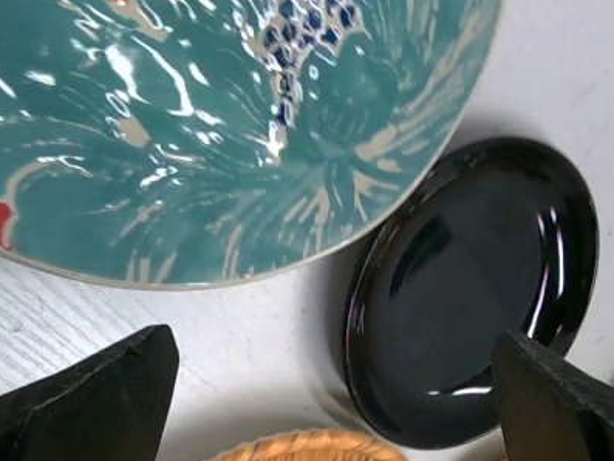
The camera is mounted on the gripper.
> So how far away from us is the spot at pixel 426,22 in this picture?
21.8 cm
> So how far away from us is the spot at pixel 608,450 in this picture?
7.7 cm
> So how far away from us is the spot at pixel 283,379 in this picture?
25.1 cm
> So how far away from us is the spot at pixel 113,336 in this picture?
21.3 cm
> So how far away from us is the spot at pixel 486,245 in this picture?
27.3 cm
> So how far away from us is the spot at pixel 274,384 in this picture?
24.8 cm
